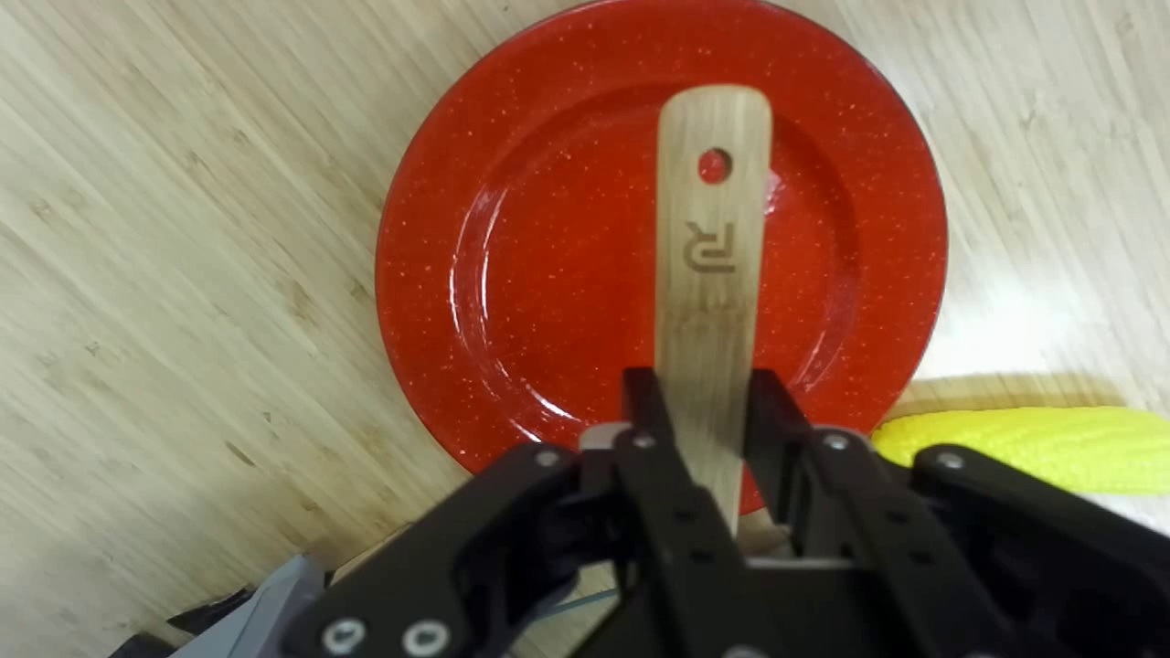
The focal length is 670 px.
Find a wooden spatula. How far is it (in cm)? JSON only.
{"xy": [717, 117], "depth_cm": 14.5}
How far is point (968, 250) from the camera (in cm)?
32.6
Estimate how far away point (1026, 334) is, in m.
0.344
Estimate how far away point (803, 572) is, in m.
0.095
